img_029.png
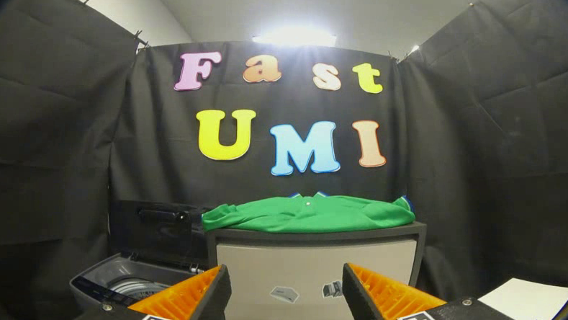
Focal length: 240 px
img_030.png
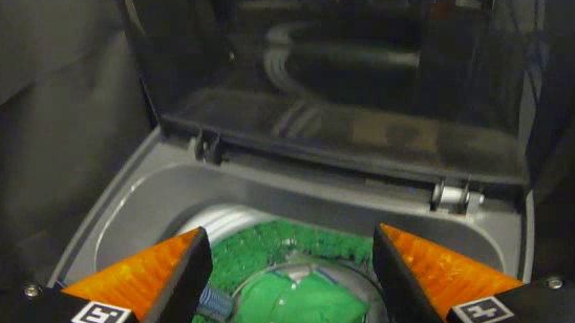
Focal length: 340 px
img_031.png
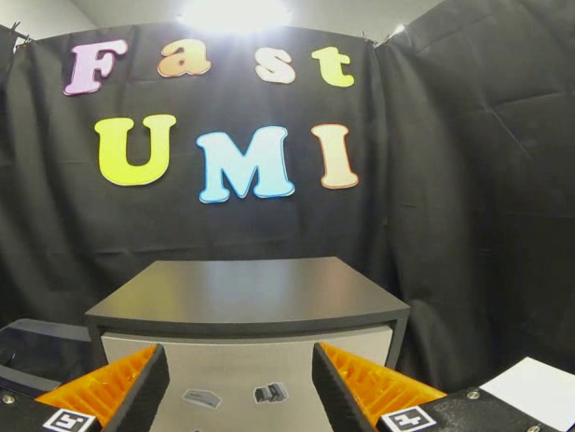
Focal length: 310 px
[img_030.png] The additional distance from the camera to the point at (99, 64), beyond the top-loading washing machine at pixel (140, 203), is 26.4 centimeters.
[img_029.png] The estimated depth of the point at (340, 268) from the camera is 35.2 centimeters.
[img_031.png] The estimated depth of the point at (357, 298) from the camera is 36.9 centimeters.
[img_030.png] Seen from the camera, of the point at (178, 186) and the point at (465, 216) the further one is the point at (178, 186).
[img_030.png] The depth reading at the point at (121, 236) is 30.8 centimeters.
